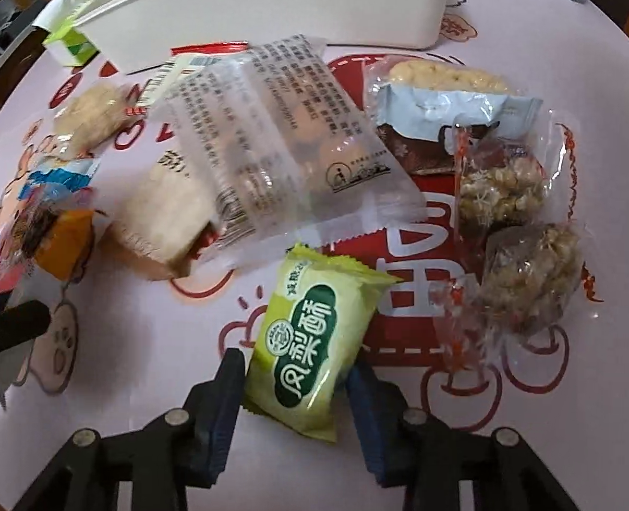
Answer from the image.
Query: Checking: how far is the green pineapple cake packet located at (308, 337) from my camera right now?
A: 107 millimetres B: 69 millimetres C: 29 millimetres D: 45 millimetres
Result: A
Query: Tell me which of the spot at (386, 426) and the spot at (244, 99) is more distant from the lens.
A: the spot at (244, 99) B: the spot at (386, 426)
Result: A
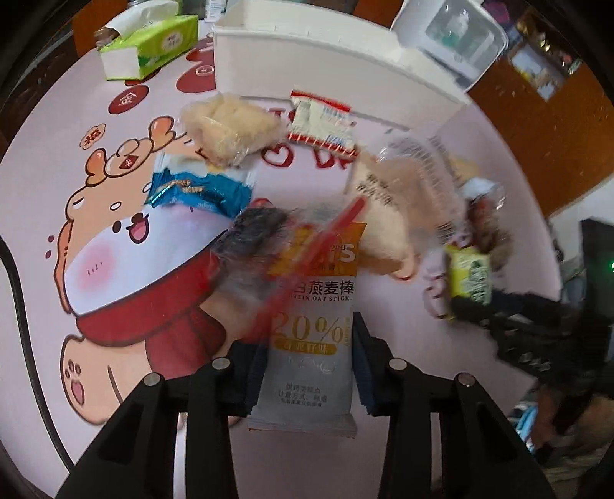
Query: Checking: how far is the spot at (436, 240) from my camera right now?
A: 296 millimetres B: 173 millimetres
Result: B
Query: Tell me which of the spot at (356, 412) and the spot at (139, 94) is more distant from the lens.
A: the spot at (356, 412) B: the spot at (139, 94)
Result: B
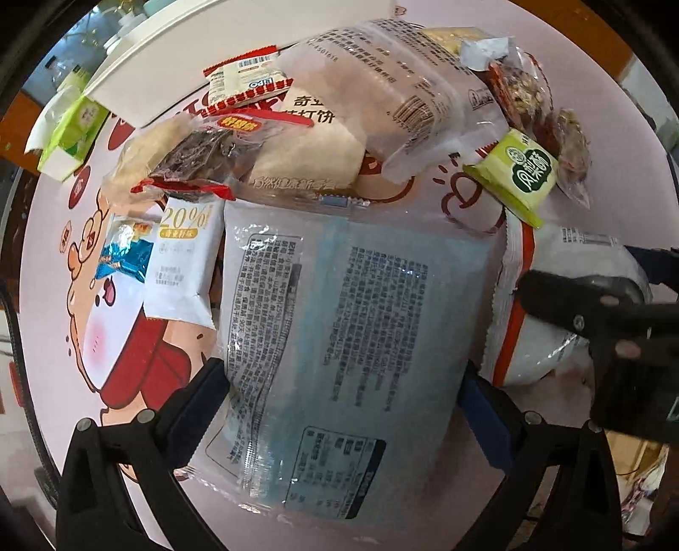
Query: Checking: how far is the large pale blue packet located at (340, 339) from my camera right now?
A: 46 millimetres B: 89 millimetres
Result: B
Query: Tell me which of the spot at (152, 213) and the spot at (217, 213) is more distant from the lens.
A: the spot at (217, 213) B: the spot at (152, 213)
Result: B
